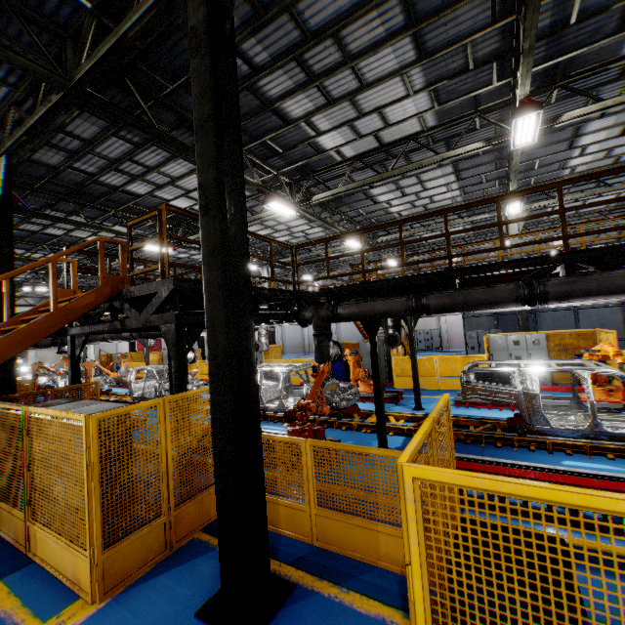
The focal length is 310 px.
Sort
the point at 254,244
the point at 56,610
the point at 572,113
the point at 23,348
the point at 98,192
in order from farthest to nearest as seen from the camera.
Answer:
the point at 254,244 → the point at 98,192 → the point at 572,113 → the point at 23,348 → the point at 56,610

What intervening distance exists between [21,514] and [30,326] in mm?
2996

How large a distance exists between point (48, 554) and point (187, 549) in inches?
75.9

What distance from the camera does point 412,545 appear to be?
6.10 feet

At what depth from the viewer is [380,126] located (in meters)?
9.64

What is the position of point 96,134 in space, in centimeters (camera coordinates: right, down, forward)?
(-624, -514, 901)

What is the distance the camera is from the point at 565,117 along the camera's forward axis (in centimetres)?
814

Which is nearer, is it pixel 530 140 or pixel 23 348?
pixel 23 348

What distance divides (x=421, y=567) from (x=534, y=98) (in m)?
11.8

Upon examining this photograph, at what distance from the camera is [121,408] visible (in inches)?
166

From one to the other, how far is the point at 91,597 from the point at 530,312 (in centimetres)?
2268

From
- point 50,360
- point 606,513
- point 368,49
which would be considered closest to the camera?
point 606,513

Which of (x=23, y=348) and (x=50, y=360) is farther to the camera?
(x=50, y=360)

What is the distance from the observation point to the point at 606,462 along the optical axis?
6.28 m

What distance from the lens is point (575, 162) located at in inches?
512

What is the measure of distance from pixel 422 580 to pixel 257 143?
10.9 meters

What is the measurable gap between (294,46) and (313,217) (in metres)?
7.23

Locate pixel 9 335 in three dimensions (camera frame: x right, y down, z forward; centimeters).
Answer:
(-460, 35, 474)

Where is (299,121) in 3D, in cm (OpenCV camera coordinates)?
(-38, -551, 902)

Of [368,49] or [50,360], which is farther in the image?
[50,360]

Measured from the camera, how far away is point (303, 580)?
390 cm

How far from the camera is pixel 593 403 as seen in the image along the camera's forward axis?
21.1 feet

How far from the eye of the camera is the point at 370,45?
22.4 feet
